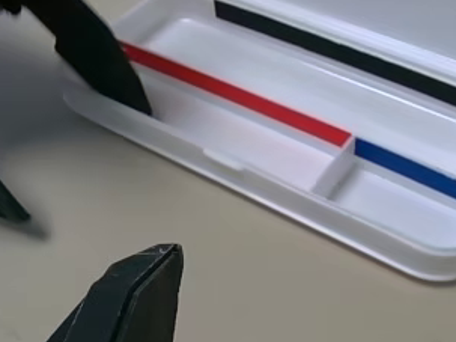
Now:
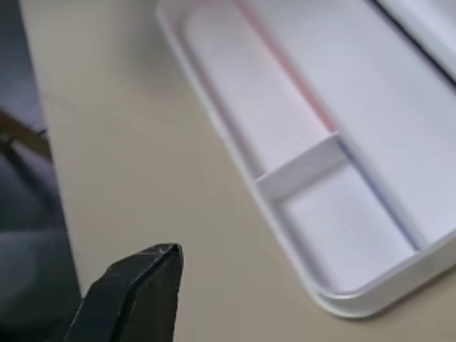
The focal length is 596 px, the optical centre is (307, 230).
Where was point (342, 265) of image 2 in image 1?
out of view
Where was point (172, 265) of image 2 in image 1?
on the gripper
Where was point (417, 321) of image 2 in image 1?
out of view
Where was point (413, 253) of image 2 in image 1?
out of view
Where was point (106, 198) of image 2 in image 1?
out of view
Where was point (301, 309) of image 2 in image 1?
out of view
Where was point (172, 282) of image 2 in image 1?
on the gripper
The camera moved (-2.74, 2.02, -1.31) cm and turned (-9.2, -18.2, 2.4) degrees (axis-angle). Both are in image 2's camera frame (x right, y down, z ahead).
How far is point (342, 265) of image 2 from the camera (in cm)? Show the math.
Same point in image 1: out of view, so can't triangulate
Estimated depth ~ 20.5 cm
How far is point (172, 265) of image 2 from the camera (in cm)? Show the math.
Same point in image 1: it moves with the camera, so can't triangulate
Estimated depth ~ 11.6 cm
